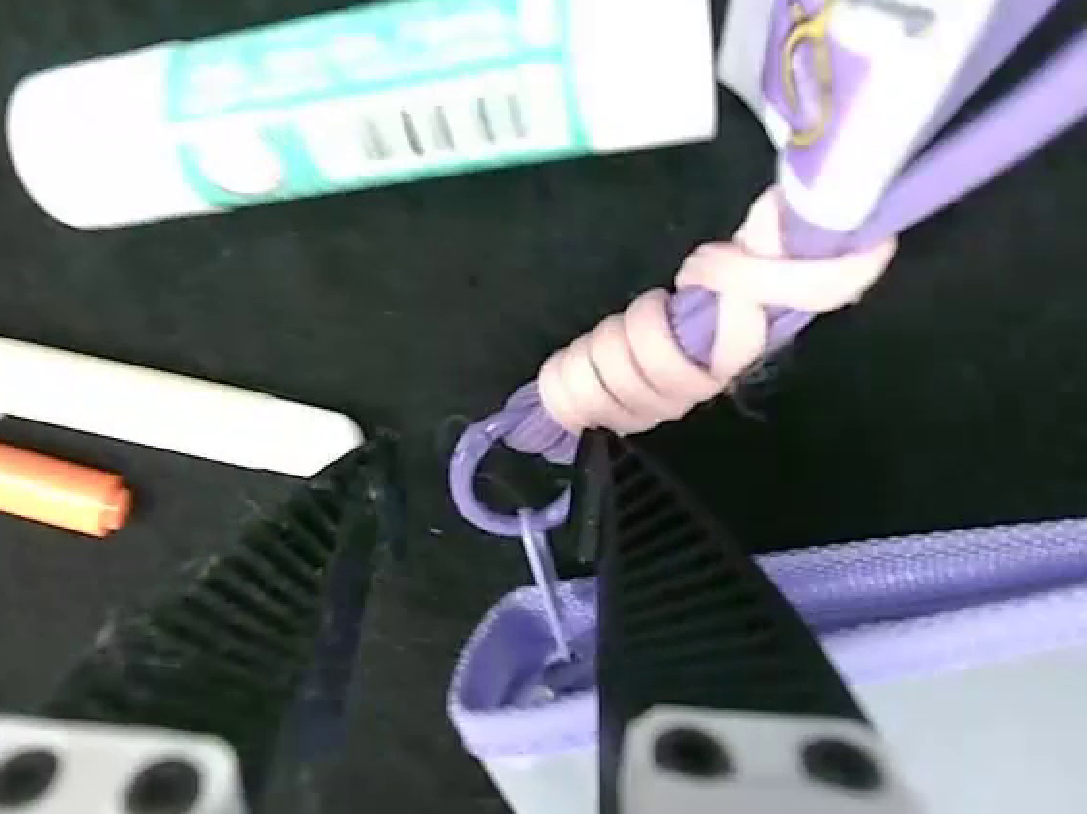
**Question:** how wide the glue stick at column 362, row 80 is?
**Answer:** 20 mm, roughly.

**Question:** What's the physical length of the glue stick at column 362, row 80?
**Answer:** Roughly 85 mm at its longest.

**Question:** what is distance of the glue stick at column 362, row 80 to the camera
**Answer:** Maybe 95 mm.

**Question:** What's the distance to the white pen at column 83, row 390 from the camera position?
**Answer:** That's 145 mm.

